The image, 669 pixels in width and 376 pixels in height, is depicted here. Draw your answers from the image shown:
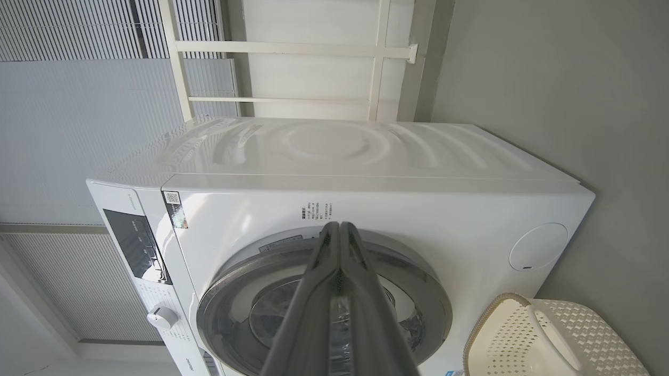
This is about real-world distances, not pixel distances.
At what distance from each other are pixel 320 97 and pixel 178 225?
33.97 inches

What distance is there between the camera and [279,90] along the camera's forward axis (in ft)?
3.47

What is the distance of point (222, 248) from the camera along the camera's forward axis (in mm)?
369

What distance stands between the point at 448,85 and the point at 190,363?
1.09 m

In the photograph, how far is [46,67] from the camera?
92.6 cm

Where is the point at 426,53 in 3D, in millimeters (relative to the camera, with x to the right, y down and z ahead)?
(335, -488, 931)

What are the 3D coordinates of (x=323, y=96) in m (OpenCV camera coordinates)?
(-0.049, -0.383, 1.079)

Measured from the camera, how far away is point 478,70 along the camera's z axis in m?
0.75

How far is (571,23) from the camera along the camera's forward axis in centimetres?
45.4

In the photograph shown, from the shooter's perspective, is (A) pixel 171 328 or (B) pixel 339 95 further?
(B) pixel 339 95

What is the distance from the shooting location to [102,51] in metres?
0.91

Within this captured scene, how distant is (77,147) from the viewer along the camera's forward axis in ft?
3.49

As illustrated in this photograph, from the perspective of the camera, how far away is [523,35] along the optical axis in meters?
0.58

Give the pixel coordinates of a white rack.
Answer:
[290, 49]

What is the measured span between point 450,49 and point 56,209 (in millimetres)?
1921

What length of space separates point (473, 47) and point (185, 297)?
38.01 inches

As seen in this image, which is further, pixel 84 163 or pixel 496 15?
pixel 84 163

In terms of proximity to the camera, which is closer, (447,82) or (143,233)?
(143,233)
